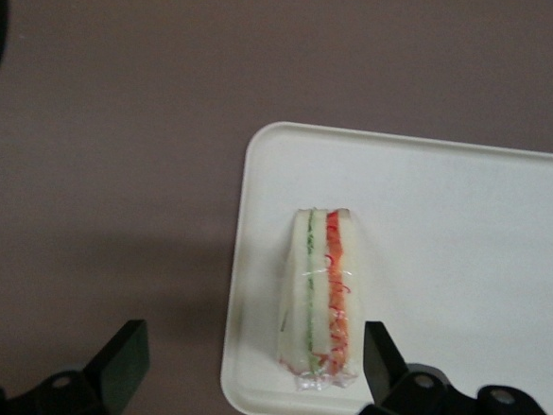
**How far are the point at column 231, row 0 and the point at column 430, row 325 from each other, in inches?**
13.9 in

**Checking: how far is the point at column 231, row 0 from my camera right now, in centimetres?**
34.2 cm

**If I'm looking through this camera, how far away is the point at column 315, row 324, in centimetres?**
25.1 cm

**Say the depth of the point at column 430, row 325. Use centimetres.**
33.3 cm

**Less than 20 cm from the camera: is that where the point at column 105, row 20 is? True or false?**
False

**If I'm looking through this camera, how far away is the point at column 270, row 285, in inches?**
13.3 in

